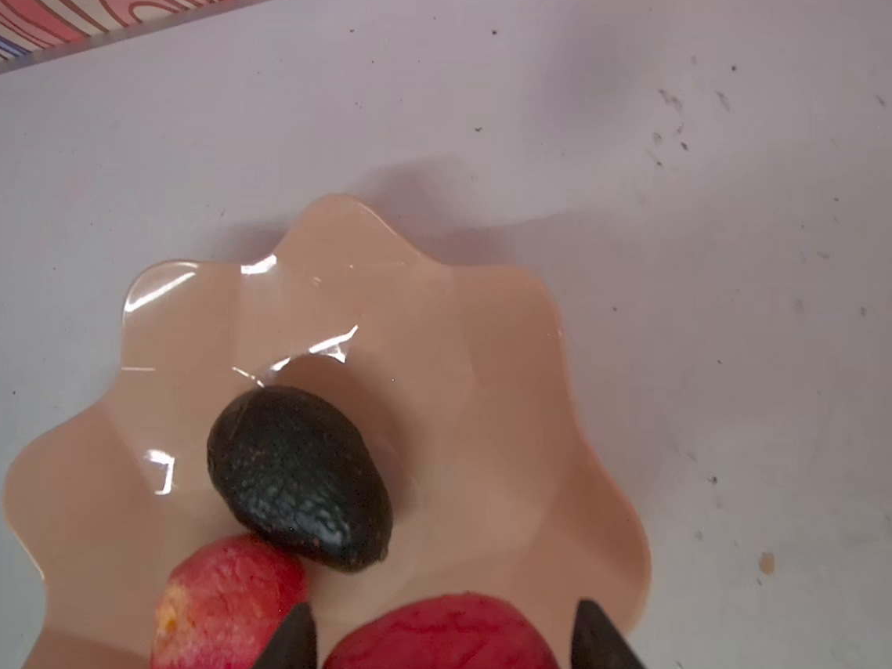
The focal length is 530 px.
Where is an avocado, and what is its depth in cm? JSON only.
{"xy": [296, 478], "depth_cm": 21.0}
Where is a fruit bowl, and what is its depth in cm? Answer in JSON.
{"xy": [421, 344], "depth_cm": 24.6}
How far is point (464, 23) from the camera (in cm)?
34.5
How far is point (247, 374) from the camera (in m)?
0.268
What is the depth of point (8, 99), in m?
0.416
